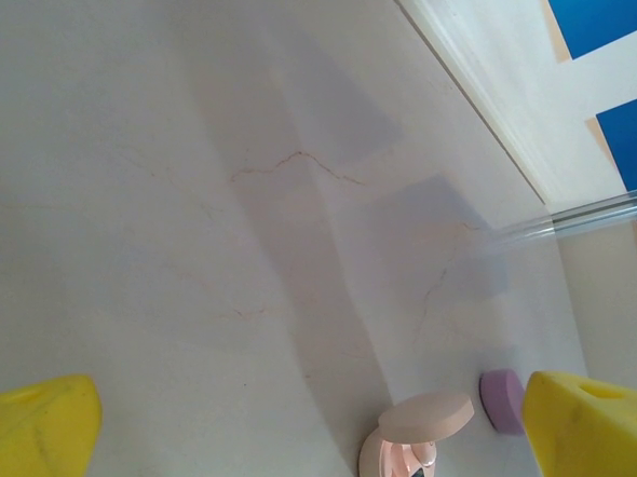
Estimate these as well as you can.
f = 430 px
Q: Is it true that the part of the pink charging case at [416, 453] is anywhere but the right half of the image?
A: no
Q: If the robot shifts sideways to the camera's right, does it go away from or toward the pink charging case at [416, 453]?
A: toward
